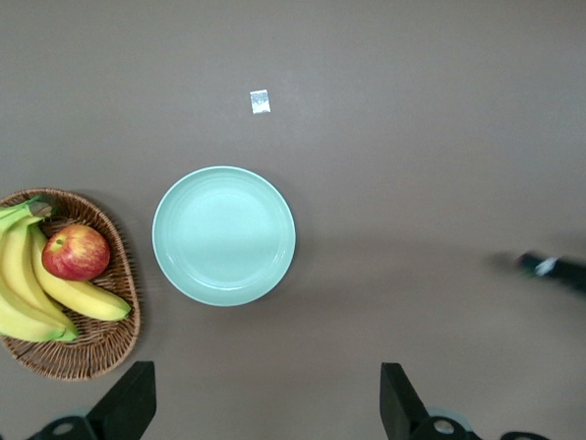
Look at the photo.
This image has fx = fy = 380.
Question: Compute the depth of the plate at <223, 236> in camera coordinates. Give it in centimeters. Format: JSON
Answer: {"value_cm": 54.2}

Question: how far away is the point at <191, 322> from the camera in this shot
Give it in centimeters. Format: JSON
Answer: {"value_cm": 56.4}

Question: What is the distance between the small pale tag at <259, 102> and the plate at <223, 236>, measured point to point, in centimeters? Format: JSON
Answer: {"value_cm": 19.2}

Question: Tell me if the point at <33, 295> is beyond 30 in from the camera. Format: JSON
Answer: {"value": false}

